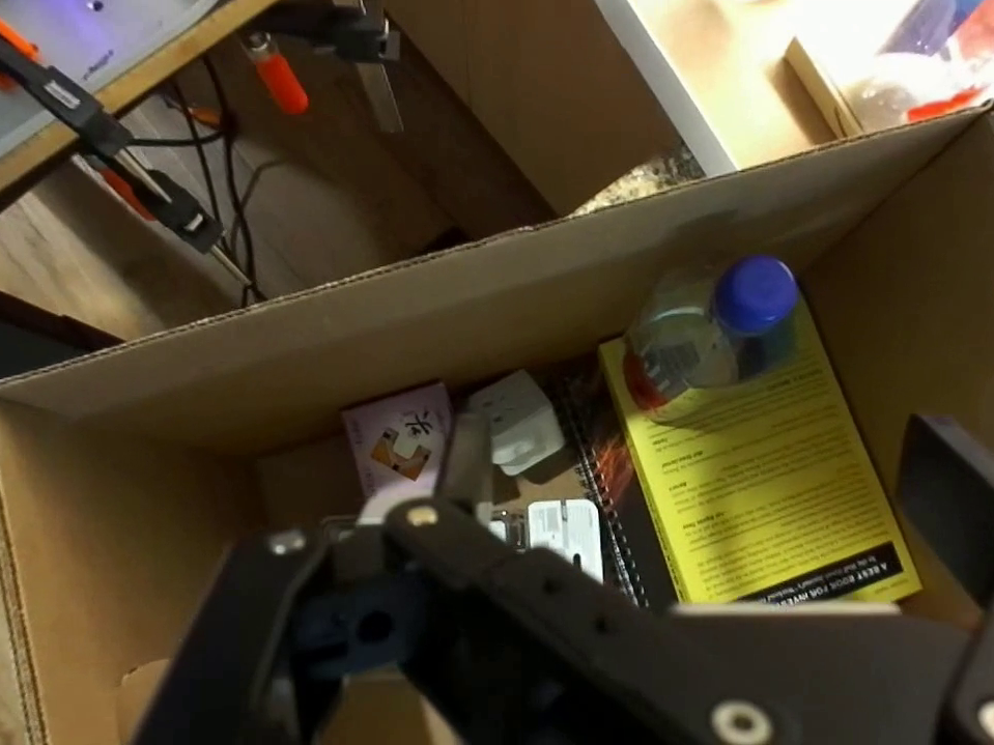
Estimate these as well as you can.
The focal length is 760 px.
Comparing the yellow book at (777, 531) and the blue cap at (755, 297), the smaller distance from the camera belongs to the blue cap.
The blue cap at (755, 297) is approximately 3.4 centimeters in width.
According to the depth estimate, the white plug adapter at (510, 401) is 47.1 centimeters from the camera.
